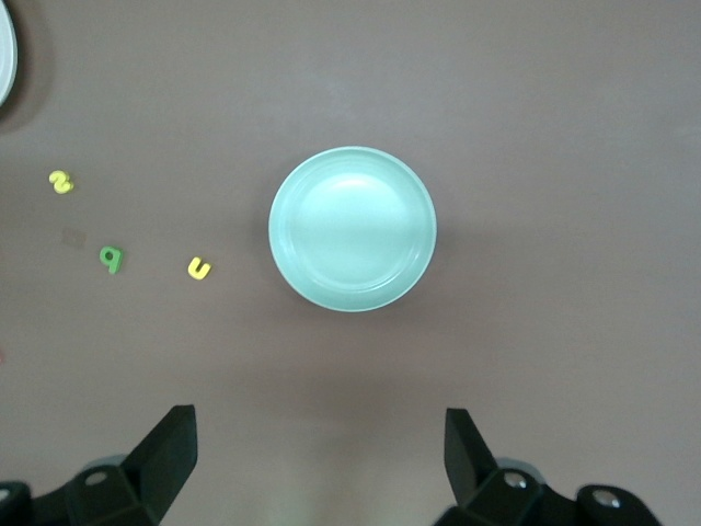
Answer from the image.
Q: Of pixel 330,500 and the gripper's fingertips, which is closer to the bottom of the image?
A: pixel 330,500
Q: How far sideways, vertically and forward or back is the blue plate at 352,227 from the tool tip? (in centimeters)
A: 1.3 centimetres to the right, then 6.3 centimetres up, then 37.0 centimetres forward
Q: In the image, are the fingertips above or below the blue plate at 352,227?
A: below
